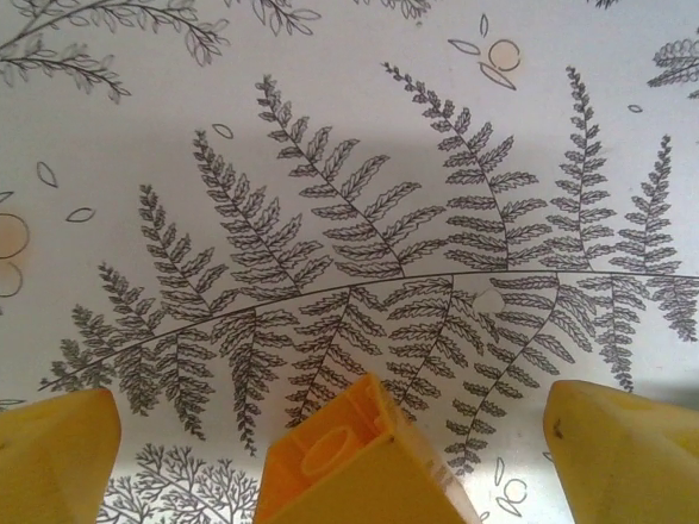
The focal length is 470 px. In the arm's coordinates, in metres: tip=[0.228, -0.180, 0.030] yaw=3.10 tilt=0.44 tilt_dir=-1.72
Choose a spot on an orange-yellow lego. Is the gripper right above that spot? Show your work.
Orange-yellow lego: pixel (356, 465)
Where the gripper would land: (326, 381)
Gap right in the image ≈ 0.004 m
Gap up in the image ≈ -0.006 m
Image right, in the arm's axes = (cos(yaw), sin(yaw)) = (cos(3.10), sin(3.10)) = (-0.999, 0.042)
Image up, in the arm's axes = (-sin(yaw), cos(yaw)) = (-0.042, -0.999)
Move = gap right × image right + gap up × image up = 0.004 × (-0.999, 0.042) + (-0.006) × (-0.042, -0.999) = (-0.004, 0.006) m
Goal = tip + move = (0.228, -0.180) + (-0.004, 0.006) = (0.224, -0.174) m
Length of the move = √((-0.004)² + 0.006²) = 0.007 m
Lined up (within 0.02 m)? 0.007 < 0.02, so yes
